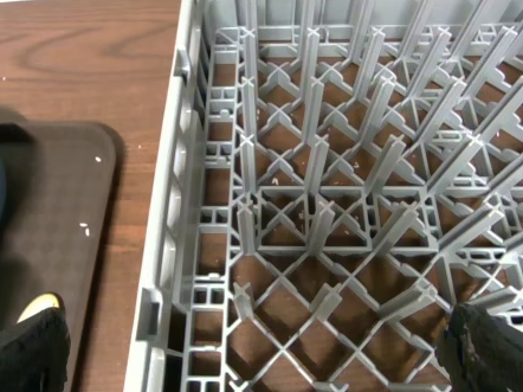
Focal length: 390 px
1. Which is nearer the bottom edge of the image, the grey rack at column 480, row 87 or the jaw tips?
the jaw tips
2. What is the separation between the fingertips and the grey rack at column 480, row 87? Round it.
approx. 37 cm
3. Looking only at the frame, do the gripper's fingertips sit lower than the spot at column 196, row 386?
no
